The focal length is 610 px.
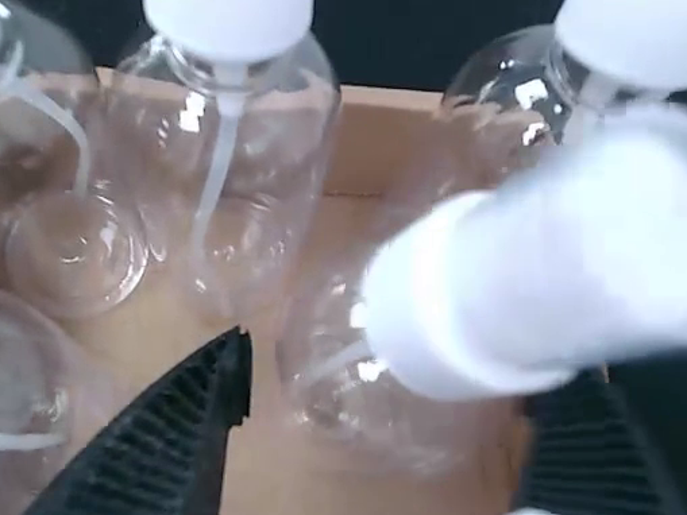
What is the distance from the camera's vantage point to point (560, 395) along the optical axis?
106 millimetres

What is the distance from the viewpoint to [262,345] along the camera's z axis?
17.8 centimetres

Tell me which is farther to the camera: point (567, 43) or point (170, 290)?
point (170, 290)

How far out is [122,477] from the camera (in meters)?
0.085

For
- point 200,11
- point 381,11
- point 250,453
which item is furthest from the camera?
point 381,11

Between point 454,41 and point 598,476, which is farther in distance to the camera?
point 454,41

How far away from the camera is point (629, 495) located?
0.086 m

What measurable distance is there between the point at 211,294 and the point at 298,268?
0.099ft

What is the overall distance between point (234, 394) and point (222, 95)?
55mm

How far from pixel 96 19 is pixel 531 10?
0.162 m

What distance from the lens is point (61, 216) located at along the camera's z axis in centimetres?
17.4

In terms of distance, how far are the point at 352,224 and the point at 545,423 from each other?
107 millimetres

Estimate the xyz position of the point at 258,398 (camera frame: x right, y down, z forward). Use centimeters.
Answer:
(-2.4, 4.0, 17.3)

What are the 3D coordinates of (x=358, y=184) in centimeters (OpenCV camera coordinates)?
(0.5, -2.3, 19.6)

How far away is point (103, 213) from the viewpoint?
6.98 inches

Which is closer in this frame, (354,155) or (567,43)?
(567,43)

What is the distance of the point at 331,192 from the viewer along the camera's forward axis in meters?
0.199

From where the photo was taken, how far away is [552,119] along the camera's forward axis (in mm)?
113

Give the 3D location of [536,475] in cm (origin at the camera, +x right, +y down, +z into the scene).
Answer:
(2.9, 3.2, 9.2)

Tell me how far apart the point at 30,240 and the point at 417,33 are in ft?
0.504

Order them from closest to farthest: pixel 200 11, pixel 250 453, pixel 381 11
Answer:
pixel 200 11 → pixel 250 453 → pixel 381 11

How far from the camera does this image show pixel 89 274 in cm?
17.6
